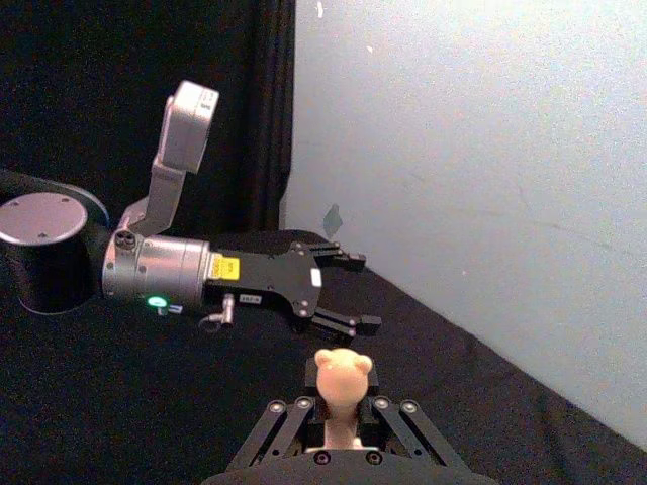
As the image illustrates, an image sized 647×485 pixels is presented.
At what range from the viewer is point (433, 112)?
578 millimetres

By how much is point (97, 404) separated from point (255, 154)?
2.195ft

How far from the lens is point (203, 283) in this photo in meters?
0.316

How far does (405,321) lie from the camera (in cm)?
56.2

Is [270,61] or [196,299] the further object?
[270,61]

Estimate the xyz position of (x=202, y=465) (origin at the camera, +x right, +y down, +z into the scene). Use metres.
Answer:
(-0.093, 0.175, 0.309)

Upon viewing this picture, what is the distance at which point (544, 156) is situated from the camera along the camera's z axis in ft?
1.470

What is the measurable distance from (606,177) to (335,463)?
16.98 inches

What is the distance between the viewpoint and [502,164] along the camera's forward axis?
19.39 inches

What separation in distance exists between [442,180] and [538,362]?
0.883 ft

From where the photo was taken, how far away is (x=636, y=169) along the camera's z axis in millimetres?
375

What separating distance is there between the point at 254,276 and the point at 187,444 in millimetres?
149

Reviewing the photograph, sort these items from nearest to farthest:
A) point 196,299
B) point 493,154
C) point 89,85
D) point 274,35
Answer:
point 196,299
point 493,154
point 89,85
point 274,35

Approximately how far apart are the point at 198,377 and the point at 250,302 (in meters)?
0.130

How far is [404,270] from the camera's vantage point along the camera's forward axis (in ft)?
2.159

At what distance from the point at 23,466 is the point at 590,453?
0.477 meters

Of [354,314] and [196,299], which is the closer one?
[196,299]

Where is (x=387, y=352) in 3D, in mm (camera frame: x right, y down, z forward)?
(82, 135, 489)

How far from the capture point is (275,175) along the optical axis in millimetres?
945

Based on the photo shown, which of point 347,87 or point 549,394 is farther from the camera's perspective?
point 347,87

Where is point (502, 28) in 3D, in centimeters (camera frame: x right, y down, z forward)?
(21.9, -25.8, 47.5)

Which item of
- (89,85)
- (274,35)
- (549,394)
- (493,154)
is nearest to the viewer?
(549,394)

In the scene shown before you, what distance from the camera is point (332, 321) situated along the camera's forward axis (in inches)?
12.71
